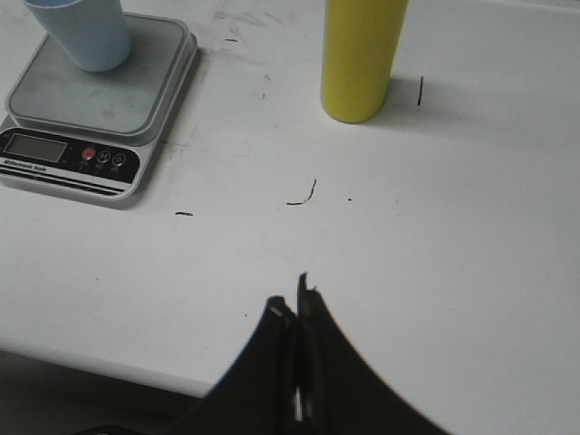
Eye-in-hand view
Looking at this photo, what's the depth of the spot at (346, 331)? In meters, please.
0.348 m

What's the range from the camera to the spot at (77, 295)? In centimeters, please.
36.7 cm

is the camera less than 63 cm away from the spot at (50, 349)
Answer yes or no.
Yes

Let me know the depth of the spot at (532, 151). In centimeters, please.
41.7 cm

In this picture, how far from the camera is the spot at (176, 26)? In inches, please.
17.8 in

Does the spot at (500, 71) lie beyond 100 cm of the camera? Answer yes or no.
No

